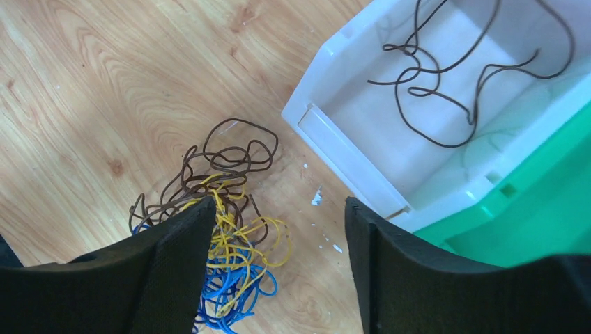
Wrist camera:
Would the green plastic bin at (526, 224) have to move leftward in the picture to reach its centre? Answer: yes
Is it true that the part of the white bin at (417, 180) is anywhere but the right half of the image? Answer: no
